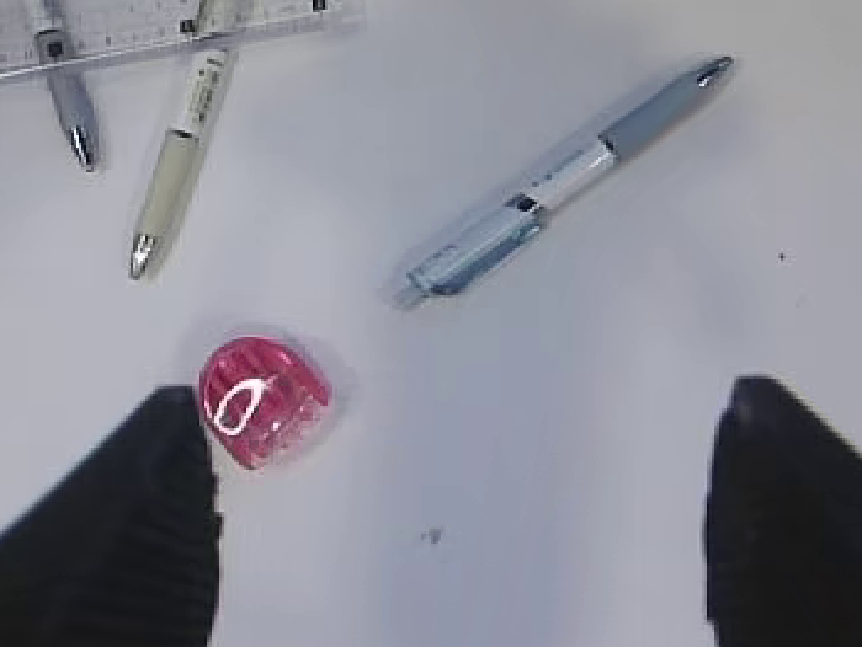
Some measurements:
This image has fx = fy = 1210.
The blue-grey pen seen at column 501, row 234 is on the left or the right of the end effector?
Right.
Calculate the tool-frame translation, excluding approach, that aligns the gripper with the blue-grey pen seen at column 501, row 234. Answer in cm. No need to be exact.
2cm to the right; 12cm down.
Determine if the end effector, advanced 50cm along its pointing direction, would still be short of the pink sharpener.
No.
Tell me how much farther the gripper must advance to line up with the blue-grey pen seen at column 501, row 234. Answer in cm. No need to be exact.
About 27cm.
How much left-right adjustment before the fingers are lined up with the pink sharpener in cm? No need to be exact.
6cm to the left.
